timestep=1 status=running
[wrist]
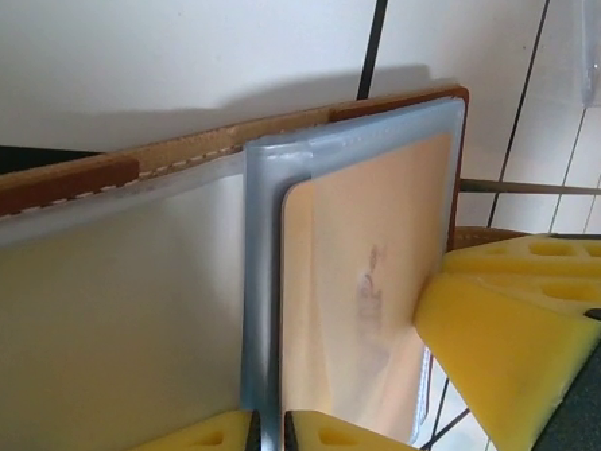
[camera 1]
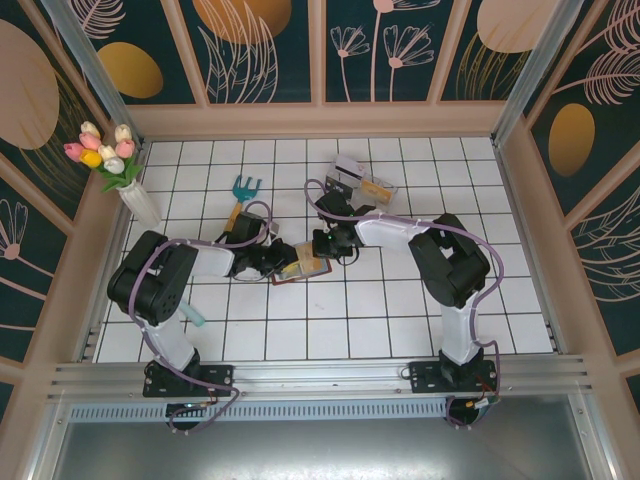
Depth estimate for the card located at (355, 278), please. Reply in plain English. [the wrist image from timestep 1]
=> That's 10.2 cm.
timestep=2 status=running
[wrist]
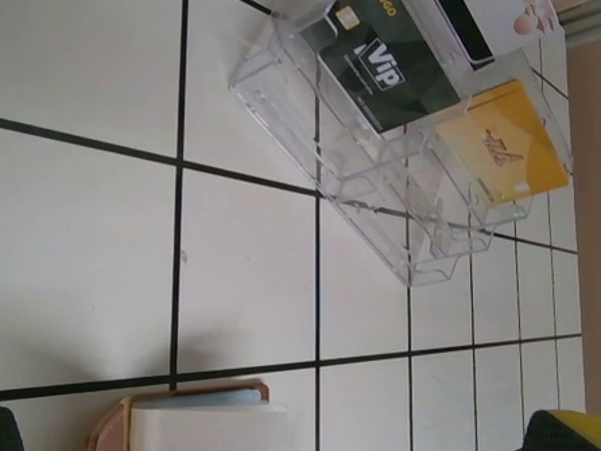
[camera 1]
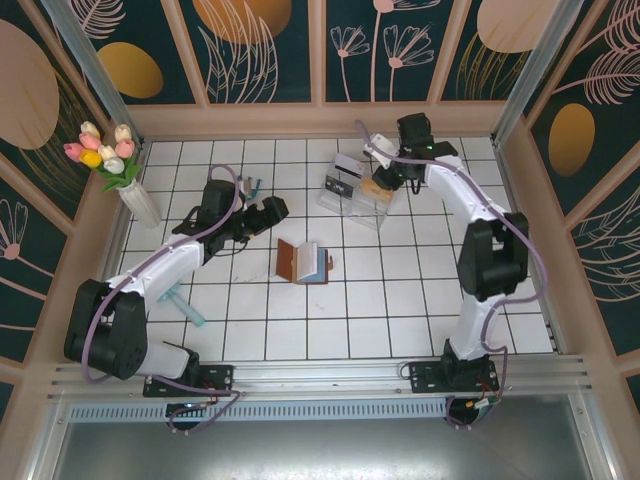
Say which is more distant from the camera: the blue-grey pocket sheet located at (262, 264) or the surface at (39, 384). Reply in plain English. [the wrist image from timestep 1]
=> The blue-grey pocket sheet located at (262, 264) is more distant.
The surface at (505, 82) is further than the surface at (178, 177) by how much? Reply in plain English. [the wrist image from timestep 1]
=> Depth difference is 9.3 cm.
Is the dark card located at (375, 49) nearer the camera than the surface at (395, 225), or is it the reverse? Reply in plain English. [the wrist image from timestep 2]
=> The dark card located at (375, 49).
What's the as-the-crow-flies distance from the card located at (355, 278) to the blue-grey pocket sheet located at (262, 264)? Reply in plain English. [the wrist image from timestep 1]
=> 2.4 cm
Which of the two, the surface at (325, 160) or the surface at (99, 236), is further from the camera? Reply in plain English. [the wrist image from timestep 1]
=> My answer is the surface at (325, 160).
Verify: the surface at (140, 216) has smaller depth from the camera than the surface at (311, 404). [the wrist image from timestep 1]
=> Yes.
